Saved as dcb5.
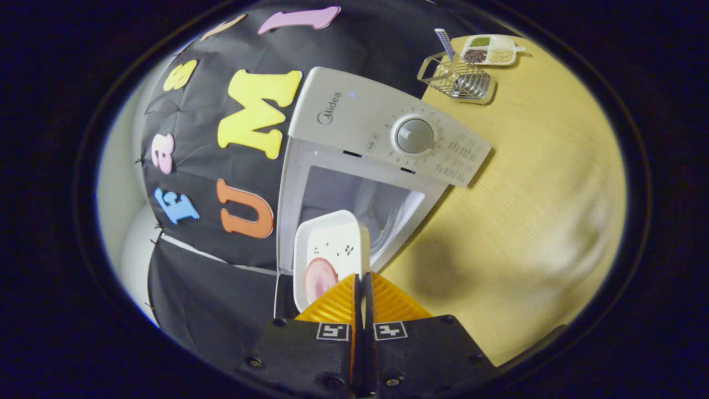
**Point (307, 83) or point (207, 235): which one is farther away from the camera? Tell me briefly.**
For point (307, 83) versus point (207, 235), the deeper object is point (207, 235).

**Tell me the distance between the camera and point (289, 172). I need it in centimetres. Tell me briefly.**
The scene depth at point (289, 172) is 19.1 centimetres.

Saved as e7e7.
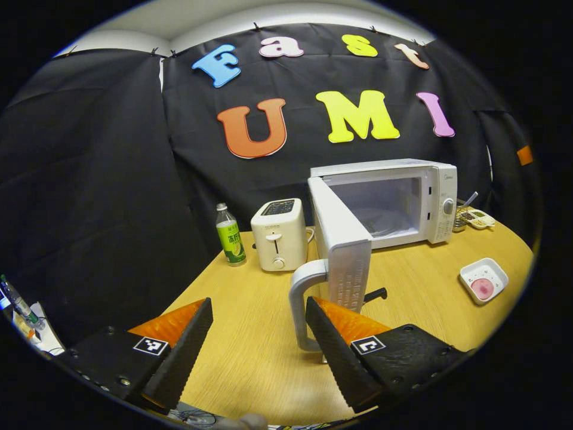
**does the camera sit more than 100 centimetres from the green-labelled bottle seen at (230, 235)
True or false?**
False.

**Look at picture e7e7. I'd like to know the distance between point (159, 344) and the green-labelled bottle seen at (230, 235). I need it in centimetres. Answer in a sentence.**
A string stretched from point (159, 344) to the green-labelled bottle seen at (230, 235) would measure 43.5 centimetres.

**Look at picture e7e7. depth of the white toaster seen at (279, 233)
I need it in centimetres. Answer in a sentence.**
The white toaster seen at (279, 233) has a depth from the camera of 42.6 centimetres.

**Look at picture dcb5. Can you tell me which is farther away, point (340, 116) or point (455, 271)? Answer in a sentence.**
Given point (340, 116) and point (455, 271), the farther one from the lens is point (455, 271).

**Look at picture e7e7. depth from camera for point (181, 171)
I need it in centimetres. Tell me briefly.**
The camera is separated from point (181, 171) by 72.6 centimetres.

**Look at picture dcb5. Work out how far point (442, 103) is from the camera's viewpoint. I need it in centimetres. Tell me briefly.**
Point (442, 103) has a depth from the camera of 30.0 centimetres.

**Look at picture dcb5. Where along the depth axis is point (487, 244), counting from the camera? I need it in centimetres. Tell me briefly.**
Point (487, 244) is at a depth of 17.6 centimetres.

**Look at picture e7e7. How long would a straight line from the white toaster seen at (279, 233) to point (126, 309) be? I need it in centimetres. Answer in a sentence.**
The distance from the white toaster seen at (279, 233) to point (126, 309) is 69.7 centimetres.

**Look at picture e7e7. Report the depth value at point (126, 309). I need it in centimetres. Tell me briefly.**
In camera coordinates, point (126, 309) has a depth of 45.3 centimetres.

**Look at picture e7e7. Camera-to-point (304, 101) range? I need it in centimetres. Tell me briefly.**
The image puts point (304, 101) at a depth of 68.7 centimetres.

